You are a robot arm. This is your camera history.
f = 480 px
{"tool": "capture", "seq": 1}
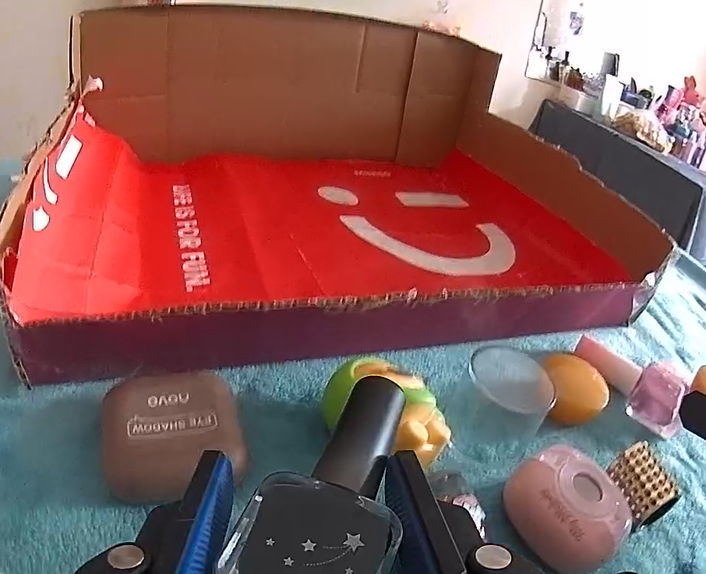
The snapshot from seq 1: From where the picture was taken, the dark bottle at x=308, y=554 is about 85 millimetres away.
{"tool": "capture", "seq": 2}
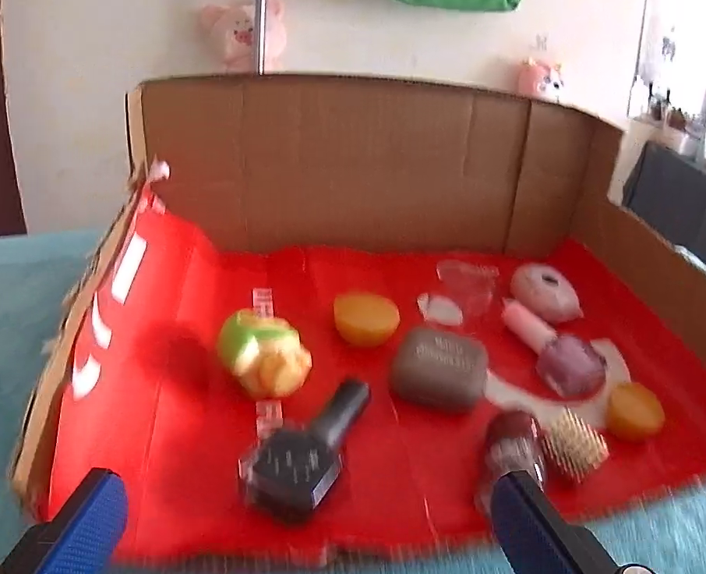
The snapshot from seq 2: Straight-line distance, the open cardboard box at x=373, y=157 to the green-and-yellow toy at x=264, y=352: 183 millimetres.
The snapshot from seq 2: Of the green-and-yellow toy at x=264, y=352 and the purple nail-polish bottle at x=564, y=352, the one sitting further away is the purple nail-polish bottle.
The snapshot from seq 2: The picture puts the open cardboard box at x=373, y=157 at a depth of 340 millimetres.
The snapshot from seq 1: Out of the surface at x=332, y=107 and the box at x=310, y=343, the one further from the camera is the surface at x=332, y=107.
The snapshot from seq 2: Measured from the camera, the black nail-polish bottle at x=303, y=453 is 181 millimetres away.
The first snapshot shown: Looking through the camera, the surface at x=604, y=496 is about 143 millimetres away.
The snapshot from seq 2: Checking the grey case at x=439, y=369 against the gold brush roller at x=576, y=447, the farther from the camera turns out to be the grey case.
